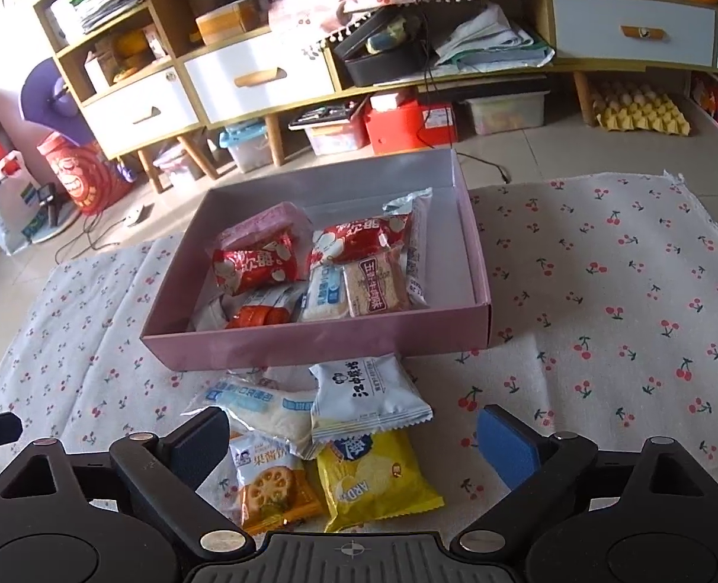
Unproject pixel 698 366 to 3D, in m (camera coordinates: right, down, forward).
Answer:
(0.224, 0.047, 0.225)

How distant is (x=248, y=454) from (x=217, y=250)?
0.189m

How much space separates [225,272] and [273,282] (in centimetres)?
4.2

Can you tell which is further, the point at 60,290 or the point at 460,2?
the point at 460,2

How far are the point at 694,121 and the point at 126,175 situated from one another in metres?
1.765

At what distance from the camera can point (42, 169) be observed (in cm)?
139.8

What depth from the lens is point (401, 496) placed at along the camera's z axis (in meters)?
0.211

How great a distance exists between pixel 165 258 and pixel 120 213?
3.532 feet

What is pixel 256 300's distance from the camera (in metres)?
0.339

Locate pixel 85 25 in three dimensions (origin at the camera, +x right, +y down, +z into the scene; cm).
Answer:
(-73.5, -72.7, 86.5)

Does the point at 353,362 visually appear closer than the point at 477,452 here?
No

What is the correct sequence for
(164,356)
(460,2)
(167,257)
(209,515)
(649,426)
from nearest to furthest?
(209,515), (649,426), (164,356), (167,257), (460,2)

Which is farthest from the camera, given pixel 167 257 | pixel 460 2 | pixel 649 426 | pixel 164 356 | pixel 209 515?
pixel 460 2

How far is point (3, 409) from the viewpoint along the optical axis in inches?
13.86

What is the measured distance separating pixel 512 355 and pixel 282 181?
27.2cm

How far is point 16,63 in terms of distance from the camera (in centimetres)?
116.0

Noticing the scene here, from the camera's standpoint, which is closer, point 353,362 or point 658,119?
point 353,362

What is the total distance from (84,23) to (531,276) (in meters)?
1.249

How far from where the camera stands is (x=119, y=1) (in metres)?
0.817

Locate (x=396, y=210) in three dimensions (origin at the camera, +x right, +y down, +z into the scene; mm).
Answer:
(31, -67, 363)

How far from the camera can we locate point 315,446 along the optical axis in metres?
0.236

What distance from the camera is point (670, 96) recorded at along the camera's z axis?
1037 millimetres

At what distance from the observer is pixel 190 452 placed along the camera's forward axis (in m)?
0.099
